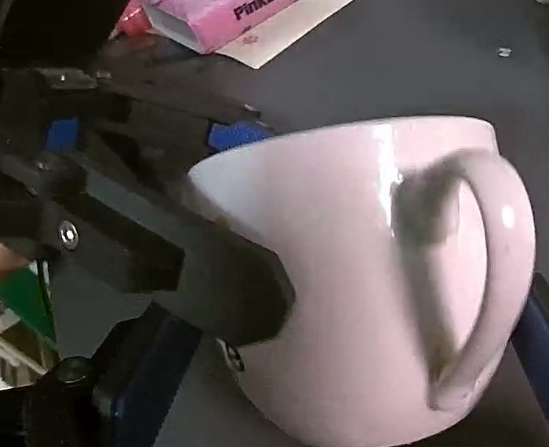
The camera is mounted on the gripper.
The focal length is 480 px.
Q1. Pixel (303, 123) vs pixel (456, 303): how much deeper into the scene is the first in centimetres? Answer in a sentence.
A1. Measured from the camera, pixel (303, 123) sits behind pixel (456, 303) by 14.2 centimeters.

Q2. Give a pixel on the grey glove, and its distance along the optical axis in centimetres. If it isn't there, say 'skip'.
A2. skip

Q3. Find the cup. Give the pixel, then the depth in centimetres. If it isn't there, say 'skip'.
A3. (377, 291), 8.7 centimeters

Q4. Based on this photo, what's the distance between pixel (357, 269) and pixel (238, 79) in centimetres? Answer in a sentence.
A4. The straight-line distance between pixel (357, 269) and pixel (238, 79) is 21.0 centimeters.

Q5. The pink box is how far from the camera in centimetres? Answer in a sentence. If it isn't there, say 'skip'.
A5. The pink box appears at a camera distance of 28.5 centimeters.

